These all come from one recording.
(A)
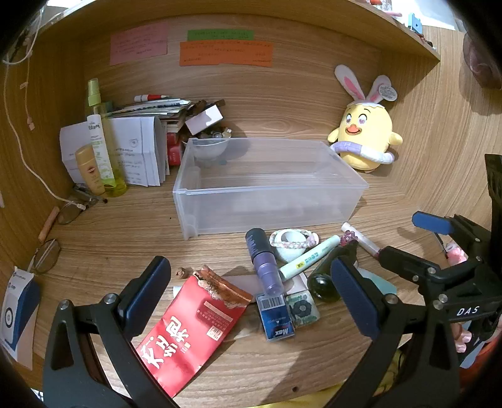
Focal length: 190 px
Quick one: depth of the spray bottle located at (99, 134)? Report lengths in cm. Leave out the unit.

22.5

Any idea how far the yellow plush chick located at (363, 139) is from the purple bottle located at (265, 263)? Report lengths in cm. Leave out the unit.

36.1

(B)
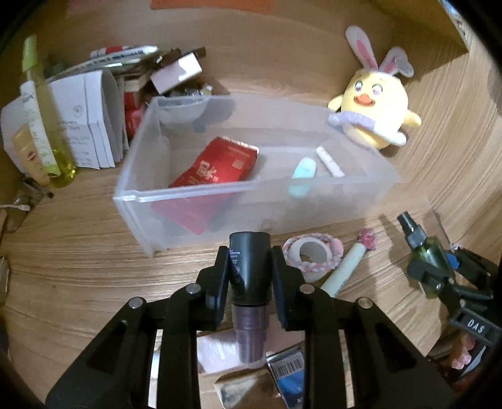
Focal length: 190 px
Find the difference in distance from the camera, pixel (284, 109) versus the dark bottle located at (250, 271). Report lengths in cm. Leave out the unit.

13.9

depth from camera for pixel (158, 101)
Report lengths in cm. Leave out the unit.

18.5

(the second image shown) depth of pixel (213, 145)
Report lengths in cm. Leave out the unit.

21.5

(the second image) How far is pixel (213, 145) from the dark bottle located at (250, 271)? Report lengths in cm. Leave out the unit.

16.0

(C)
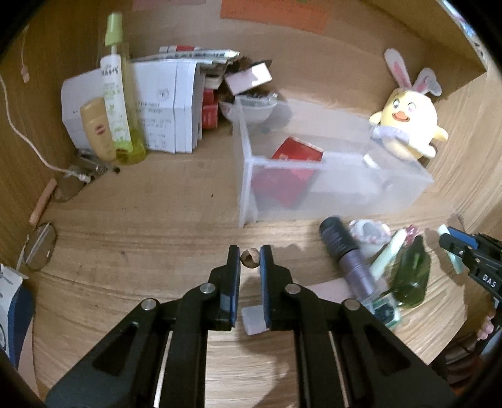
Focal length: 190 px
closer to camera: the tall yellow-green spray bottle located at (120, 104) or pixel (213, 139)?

tall yellow-green spray bottle located at (120, 104)

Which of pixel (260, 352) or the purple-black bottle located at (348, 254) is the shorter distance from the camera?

pixel (260, 352)

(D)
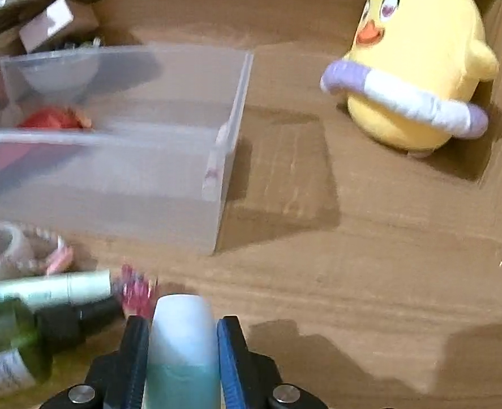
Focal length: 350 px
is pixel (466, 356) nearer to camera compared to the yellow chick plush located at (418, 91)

Yes

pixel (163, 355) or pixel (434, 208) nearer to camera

pixel (163, 355)

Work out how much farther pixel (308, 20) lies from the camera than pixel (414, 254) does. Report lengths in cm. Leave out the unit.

15.1

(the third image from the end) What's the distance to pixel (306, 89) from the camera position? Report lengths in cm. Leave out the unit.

35.7

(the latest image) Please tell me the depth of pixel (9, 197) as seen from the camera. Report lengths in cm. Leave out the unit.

18.4

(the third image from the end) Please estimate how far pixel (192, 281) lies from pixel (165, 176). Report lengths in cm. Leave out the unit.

12.2

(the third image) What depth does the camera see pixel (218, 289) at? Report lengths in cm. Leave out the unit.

7.7

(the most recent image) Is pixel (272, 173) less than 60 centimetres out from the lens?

Yes

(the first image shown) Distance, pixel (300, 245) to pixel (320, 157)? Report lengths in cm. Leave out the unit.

22.3

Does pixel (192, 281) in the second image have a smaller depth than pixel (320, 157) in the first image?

Yes

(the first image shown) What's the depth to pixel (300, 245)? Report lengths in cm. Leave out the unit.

21.0

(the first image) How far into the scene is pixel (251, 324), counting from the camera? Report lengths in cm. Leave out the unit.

15.2

